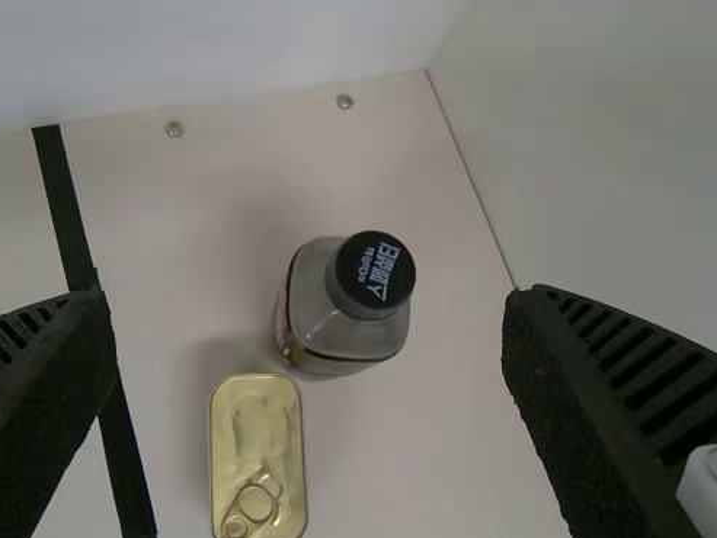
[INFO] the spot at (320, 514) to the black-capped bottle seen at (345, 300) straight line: 19.1 cm
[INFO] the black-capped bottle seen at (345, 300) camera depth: 25.5 cm
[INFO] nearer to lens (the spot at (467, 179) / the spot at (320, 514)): The spot at (320, 514)
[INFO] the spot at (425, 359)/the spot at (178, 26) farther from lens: The spot at (425, 359)
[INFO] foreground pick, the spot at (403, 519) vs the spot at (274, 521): The spot at (274, 521)
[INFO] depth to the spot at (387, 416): 40.7 cm
